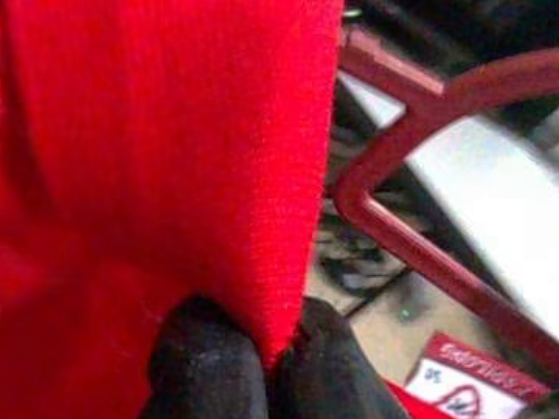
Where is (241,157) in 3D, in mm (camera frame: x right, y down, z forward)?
(-5, -6, 73)

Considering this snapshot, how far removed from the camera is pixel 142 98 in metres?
0.079

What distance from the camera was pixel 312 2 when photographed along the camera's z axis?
0.073 meters

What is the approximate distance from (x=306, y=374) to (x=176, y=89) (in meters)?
0.037

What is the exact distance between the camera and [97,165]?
0.088 m

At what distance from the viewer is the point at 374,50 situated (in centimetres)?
13.7

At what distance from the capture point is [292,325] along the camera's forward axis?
2.99 inches

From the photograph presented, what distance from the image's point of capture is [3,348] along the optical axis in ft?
0.371

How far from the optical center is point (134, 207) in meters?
0.086

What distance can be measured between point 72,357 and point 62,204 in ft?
0.097

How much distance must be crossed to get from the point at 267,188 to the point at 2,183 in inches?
2.01

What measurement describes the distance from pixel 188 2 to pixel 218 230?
27 mm

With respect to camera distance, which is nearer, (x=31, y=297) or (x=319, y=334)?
(x=319, y=334)

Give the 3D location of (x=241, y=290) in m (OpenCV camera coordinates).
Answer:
(-0.005, 0.010, 0.074)

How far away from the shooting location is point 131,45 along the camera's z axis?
0.079 metres

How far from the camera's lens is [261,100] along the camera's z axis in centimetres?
7.3

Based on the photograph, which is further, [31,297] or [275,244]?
[31,297]

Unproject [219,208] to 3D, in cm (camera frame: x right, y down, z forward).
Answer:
(-0.7, 0.0, 7.5)

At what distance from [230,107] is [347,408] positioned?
0.036 m
